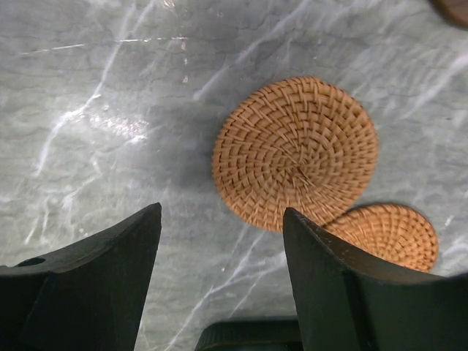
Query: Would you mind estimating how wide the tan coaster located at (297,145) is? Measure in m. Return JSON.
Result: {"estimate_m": 0.095}
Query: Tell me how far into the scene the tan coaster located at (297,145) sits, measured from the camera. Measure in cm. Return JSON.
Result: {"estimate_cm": 16.4}
